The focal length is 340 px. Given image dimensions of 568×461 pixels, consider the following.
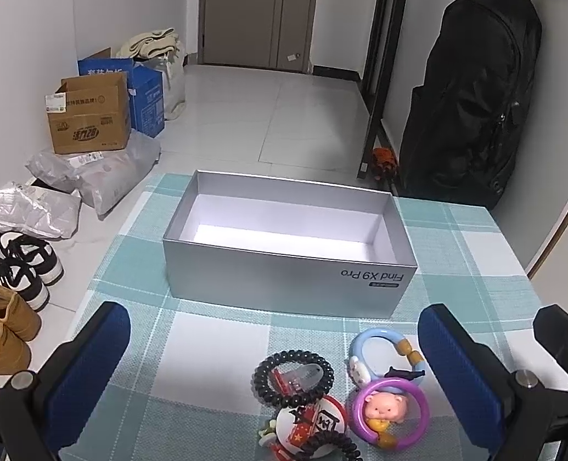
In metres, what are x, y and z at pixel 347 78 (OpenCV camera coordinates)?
(0.481, -1.129, 2.319)

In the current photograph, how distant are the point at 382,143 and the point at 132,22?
53.89 inches

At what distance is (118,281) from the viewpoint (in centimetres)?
25.9

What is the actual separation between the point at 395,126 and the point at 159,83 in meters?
0.997

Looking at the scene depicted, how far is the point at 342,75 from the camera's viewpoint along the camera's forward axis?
7.579 ft

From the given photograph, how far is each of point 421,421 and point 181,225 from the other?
228 mm

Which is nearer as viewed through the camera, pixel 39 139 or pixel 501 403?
pixel 501 403

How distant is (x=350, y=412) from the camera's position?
198mm

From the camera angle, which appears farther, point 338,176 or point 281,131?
point 281,131

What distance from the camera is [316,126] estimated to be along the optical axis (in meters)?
1.564

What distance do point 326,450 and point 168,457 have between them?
0.095 metres

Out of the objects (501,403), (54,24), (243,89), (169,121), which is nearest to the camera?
(501,403)

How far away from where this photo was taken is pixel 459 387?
7.5 cm

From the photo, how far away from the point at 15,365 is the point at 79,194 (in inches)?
23.36

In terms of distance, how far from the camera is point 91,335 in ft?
0.261

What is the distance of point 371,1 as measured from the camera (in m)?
1.920

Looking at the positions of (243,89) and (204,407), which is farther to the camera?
(243,89)

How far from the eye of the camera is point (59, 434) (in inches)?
2.14

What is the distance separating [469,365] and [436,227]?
0.325m

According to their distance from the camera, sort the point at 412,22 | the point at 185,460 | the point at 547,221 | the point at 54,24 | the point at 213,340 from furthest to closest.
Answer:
the point at 412,22
the point at 54,24
the point at 547,221
the point at 213,340
the point at 185,460

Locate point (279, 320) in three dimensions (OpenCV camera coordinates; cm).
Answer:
(-0.3, 7.0, 25.5)

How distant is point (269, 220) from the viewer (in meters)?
0.320

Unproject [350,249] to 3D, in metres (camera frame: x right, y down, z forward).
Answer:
(0.064, 0.019, 0.324)
